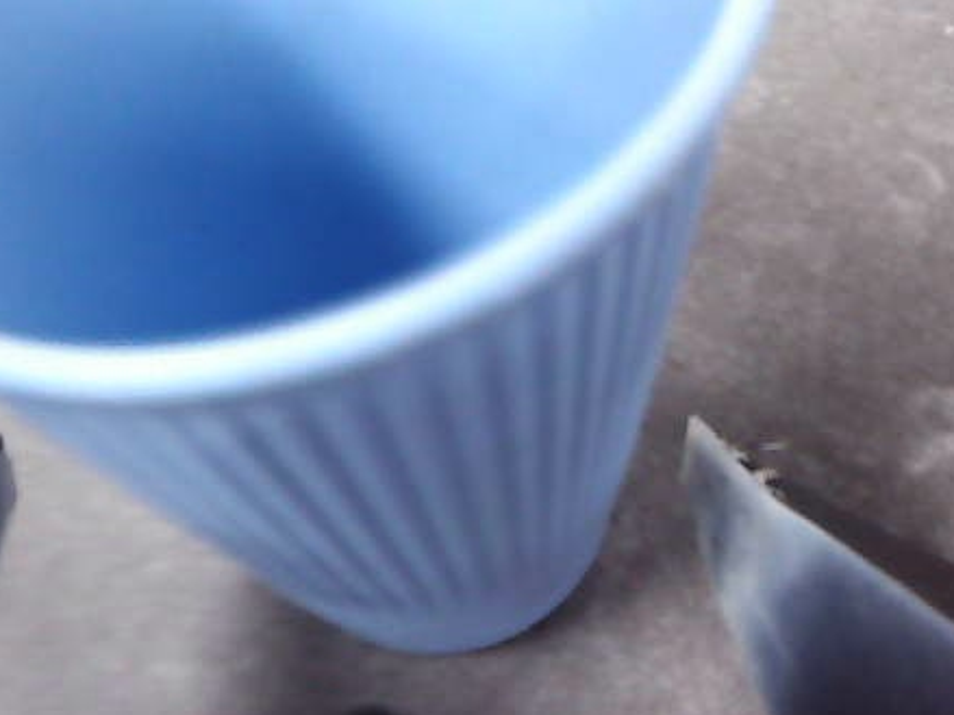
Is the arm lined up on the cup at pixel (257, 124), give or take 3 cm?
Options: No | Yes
No
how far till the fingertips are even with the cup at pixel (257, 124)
1.8 cm
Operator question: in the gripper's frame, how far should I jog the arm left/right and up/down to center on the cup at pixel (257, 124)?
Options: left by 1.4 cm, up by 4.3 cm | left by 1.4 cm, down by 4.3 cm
left by 1.4 cm, up by 4.3 cm
